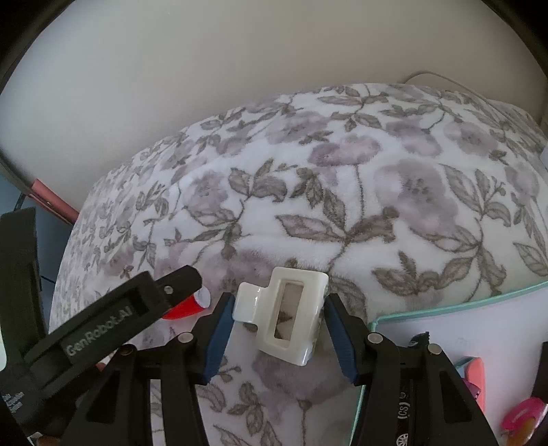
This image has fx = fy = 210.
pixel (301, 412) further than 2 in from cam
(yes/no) yes
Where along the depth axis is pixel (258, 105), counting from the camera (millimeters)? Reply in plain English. Relative to the camera, pixel (258, 105) sits at a depth of 281 mm.
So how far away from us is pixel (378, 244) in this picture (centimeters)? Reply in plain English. Along the camera's viewing axis, pixel (378, 244) is 13.6 cm out.
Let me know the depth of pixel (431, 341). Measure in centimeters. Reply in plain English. From where the picture was taken, pixel (431, 341) is about 9.5 cm away.
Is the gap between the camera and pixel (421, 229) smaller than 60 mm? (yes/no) no
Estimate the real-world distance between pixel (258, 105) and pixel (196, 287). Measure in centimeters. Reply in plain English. The actual distance between pixel (258, 105) and pixel (196, 287) is close to 28.8 cm.
